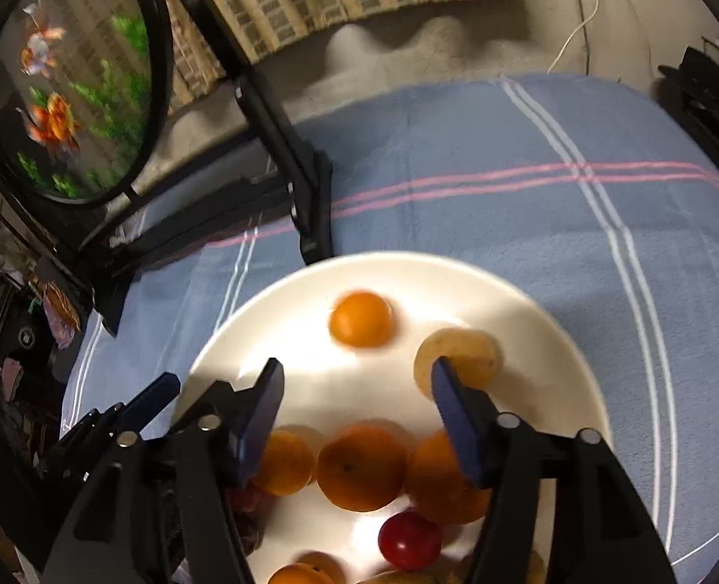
1. Please tell me whether point (604, 256) or point (379, 85) is farther from the camera. Return JSON.
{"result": "point (379, 85)"}
2. Which one is deeper in the image, point (408, 151) or point (598, 231)? Return JSON.
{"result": "point (408, 151)"}
3. Point (560, 93) — depth in centimeters? Return JSON.
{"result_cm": 21.7}
4. Could you work out the distance between point (560, 93) and point (604, 256) in centimeters? Return JSON.
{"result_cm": 22.2}
5. quick q: point (573, 208) under 30 cm from the cam? Return JSON.
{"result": true}
6. 30 cm — is point (277, 437) closer than that to the camera? Return JSON.
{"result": true}
